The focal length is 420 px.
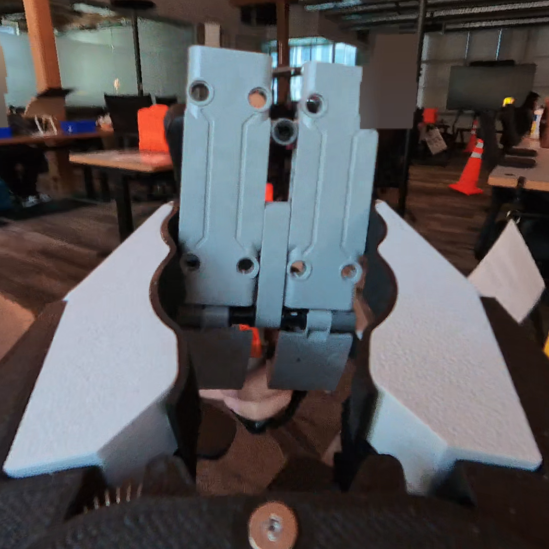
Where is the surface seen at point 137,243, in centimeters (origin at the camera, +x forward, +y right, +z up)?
(10.9, -3.5, 0.8)

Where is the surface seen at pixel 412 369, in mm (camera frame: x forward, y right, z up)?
(76, 24, -16)

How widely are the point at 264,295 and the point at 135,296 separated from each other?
0.147 ft

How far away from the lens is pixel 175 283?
10.8 cm

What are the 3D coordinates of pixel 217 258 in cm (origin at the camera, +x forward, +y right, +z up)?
(12.3, -1.7, 0.5)

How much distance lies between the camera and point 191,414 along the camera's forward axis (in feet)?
0.259

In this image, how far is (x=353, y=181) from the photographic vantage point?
0.399 ft

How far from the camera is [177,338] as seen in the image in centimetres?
8.2

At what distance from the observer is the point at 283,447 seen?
4.425 ft

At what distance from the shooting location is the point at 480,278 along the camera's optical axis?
1.636 meters

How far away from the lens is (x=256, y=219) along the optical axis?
12.1cm

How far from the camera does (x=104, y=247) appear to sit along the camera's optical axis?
3.100 m

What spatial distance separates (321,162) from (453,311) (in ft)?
0.186

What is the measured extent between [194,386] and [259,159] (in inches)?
2.54

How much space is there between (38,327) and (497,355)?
0.289 ft

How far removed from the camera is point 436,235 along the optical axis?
3.379 meters
